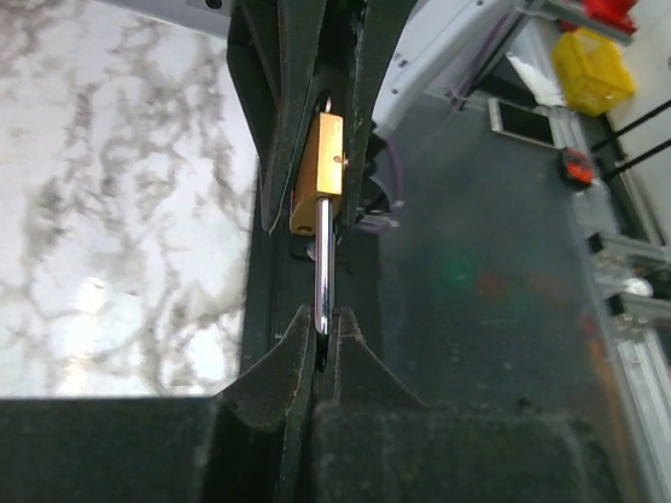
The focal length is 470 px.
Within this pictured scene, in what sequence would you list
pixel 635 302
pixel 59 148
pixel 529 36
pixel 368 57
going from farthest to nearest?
1. pixel 529 36
2. pixel 635 302
3. pixel 59 148
4. pixel 368 57

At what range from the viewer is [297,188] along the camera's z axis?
14.1 cm

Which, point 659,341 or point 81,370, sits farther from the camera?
point 659,341

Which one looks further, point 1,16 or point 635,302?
point 635,302

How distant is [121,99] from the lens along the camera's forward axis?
1.887ft

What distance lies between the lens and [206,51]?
26.33 inches

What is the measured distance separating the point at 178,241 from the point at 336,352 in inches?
17.43

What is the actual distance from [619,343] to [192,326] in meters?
0.596

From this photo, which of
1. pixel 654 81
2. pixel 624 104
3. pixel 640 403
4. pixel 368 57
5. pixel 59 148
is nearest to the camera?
pixel 368 57

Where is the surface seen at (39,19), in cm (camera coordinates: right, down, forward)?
(-36.6, -28.6, 59.1)

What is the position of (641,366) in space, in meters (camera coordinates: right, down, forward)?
(0.444, 0.166, 0.666)

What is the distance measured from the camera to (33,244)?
1.496 ft

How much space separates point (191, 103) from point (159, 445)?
2.092 feet

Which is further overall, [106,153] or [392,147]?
[392,147]

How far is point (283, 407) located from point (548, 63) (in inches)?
45.49

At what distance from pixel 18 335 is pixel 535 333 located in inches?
23.08

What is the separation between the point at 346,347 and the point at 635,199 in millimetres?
2830

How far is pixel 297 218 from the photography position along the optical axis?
0.146 metres

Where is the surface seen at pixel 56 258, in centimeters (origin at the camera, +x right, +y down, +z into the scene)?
(-26.8, 0.7, 45.7)

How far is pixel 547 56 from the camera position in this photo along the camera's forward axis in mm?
1044

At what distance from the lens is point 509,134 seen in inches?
32.40

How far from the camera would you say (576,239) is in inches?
29.78

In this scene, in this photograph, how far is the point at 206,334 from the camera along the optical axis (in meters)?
0.473
